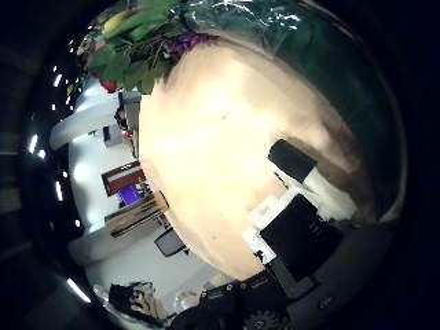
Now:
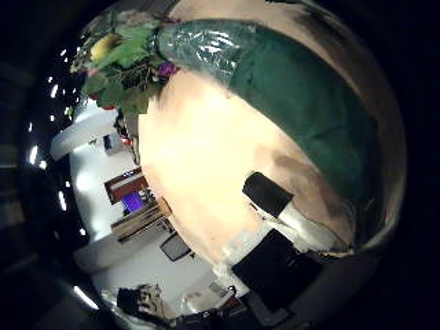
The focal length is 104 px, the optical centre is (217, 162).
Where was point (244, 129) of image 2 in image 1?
[273, 109]
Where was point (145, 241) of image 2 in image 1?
[139, 235]
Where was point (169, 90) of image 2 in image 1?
[180, 68]
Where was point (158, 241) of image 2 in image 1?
[153, 236]
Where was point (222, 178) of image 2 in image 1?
[237, 168]
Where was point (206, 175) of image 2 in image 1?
[217, 165]
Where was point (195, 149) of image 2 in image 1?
[206, 133]
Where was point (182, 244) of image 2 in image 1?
[177, 239]
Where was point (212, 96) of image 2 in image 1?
[234, 72]
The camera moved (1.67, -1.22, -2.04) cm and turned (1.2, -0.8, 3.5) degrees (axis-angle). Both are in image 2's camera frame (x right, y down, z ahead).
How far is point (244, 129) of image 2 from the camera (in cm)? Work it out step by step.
Match in image 1: (273, 109)
Lens distortion: too large to triangulate
Depth by eye ≈ 8.7 cm
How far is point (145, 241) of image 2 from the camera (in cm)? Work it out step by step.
Match in image 1: (139, 235)
Lens distortion: too large to triangulate
Depth by eye ≈ 170.6 cm
